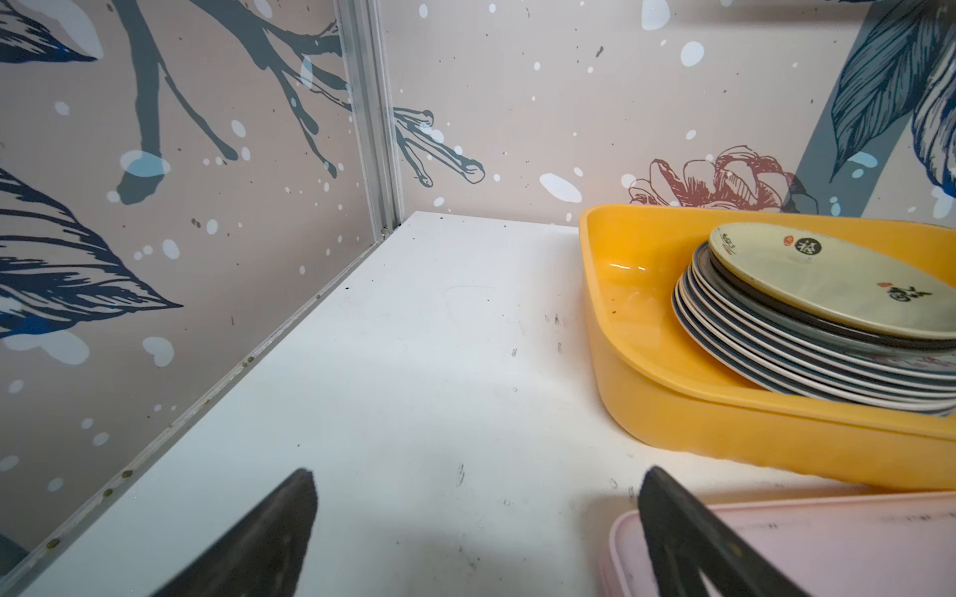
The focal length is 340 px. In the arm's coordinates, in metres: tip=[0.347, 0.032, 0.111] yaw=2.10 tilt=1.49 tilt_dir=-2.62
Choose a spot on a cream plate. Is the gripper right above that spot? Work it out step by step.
Cream plate: pixel (824, 274)
Spot straight below the gripper: below the image
Gap right in the image ≈ 0.285 m
Gap up in the image ≈ 0.178 m
Image right, in the arm's axes = (cos(yaw), sin(yaw)) = (cos(2.10), sin(2.10)) = (-0.505, 0.863)
Image up, in the arm's axes = (-sin(yaw), cos(yaw)) = (-0.863, -0.505)
Move = gap right * image right + gap up * image up = 0.285 * (-0.505, 0.863) + 0.178 * (-0.863, -0.505) = (-0.298, 0.156) m
New position = tip + move = (0.347, 0.032) + (-0.298, 0.156) = (0.049, 0.188) m
Length of the move = sqrt((-0.298)^2 + 0.156^2) = 0.336 m
Lined up (within 0.02 m)? 0.336 >= 0.02, so no
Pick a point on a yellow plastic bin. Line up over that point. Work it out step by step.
Yellow plastic bin: pixel (682, 403)
Spot straight below the gripper: below the image
Gap right in the image ≈ 0.105 m
Gap up in the image ≈ 0.061 m
Image right, in the arm's axes = (cos(yaw), sin(yaw)) = (cos(2.10), sin(2.10)) = (-0.505, 0.863)
Image up, in the arm's axes = (-sin(yaw), cos(yaw)) = (-0.863, -0.505)
Move = gap right * image right + gap up * image up = 0.105 * (-0.505, 0.863) + 0.061 * (-0.863, -0.505) = (-0.106, 0.060) m
New position = tip + move = (0.347, 0.032) + (-0.106, 0.060) = (0.241, 0.092) m
Length of the move = sqrt((-0.106)^2 + 0.060^2) = 0.122 m
Lined up before the move (within 0.02 m)? 0.122 >= 0.02, so no
